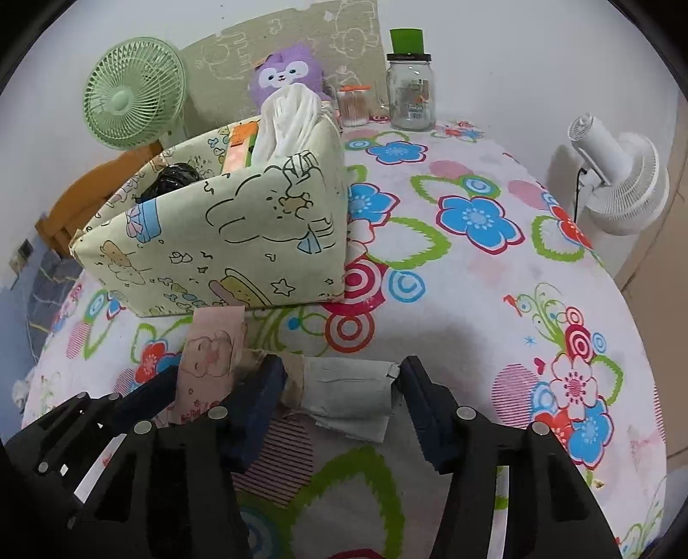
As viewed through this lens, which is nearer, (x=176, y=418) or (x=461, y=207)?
(x=176, y=418)

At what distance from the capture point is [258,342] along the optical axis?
0.528 ft

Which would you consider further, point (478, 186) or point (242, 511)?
point (478, 186)

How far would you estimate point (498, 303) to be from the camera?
150 millimetres

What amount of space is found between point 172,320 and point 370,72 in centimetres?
54.3

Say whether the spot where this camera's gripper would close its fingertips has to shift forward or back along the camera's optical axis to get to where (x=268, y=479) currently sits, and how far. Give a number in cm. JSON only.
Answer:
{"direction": "back", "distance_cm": 2.2}

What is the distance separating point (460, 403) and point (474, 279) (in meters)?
0.09

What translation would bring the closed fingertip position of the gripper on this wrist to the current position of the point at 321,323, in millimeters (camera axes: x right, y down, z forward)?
(-14, -19, 34)

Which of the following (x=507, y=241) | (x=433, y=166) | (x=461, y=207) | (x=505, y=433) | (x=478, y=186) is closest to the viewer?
(x=505, y=433)

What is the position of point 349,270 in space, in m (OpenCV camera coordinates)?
(0.006, -0.017, 0.187)

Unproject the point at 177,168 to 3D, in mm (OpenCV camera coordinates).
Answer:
(-148, -114, 185)

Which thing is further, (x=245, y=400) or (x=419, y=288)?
(x=419, y=288)

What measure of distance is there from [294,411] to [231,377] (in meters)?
0.04

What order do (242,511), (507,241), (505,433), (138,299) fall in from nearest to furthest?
(505,433)
(242,511)
(138,299)
(507,241)

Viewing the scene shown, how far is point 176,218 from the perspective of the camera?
0.11 m

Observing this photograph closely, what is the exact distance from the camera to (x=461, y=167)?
0.27 meters

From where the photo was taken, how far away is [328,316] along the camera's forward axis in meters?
0.17

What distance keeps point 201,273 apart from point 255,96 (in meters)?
0.42

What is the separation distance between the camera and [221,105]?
432mm

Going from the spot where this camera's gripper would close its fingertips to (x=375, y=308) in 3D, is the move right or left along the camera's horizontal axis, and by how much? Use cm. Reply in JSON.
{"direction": "right", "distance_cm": 2.0}

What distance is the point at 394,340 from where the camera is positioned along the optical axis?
14.8 cm

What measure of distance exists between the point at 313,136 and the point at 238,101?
1.689ft

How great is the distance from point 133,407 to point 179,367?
4.0 cm

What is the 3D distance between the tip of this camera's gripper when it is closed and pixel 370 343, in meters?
0.03

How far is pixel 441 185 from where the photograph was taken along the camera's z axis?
245 mm

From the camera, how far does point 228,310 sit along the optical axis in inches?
5.66

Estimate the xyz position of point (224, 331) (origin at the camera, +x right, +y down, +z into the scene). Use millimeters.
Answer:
(-66, 21, 137)
